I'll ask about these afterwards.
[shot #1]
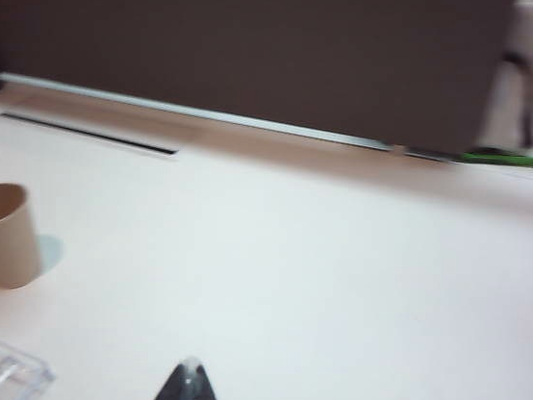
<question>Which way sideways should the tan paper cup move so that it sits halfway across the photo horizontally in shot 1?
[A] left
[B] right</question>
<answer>[B] right</answer>
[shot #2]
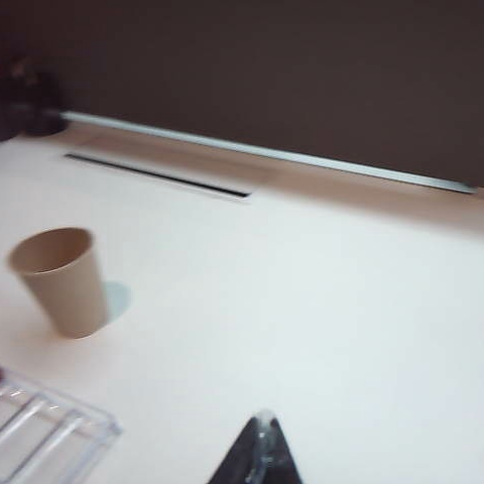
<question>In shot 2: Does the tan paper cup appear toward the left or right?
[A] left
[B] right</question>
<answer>[A] left</answer>
